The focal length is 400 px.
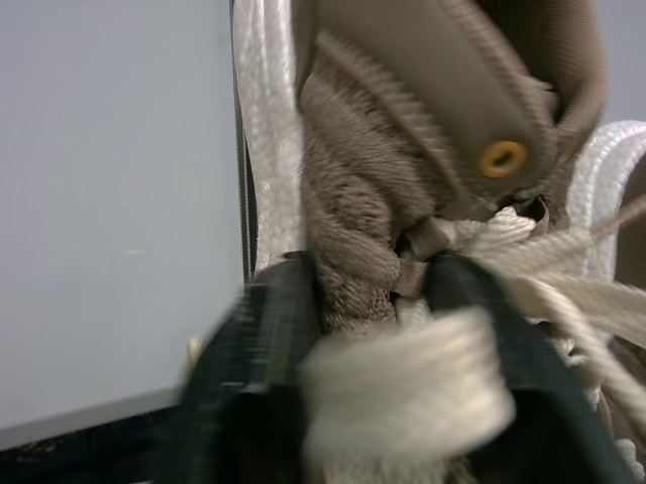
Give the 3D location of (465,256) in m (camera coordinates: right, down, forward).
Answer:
(0.031, 0.003, 0.087)

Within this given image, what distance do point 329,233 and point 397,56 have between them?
0.115ft

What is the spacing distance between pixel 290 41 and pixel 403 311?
78 millimetres

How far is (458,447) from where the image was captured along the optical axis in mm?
57

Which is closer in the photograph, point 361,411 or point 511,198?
point 361,411

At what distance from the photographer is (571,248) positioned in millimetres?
89

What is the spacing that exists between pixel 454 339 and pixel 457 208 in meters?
0.033

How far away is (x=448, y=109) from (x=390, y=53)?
1.4 cm

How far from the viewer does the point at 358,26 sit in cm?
7.2

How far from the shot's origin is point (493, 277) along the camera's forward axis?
3.09 inches

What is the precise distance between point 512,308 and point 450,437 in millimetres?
26

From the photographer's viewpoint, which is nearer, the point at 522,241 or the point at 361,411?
the point at 361,411

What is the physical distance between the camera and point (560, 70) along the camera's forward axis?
8.1 cm

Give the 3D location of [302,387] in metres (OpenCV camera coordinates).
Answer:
(-0.004, 0.023, 0.062)

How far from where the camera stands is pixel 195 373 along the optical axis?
6.4cm

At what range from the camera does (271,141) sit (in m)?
0.117

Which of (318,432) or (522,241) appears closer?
(318,432)

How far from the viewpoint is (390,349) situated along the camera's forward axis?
0.060m

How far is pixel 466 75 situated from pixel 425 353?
0.048 m

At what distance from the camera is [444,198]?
82 mm

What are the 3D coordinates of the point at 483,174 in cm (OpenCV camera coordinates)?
(3.1, -1.3, 7.9)
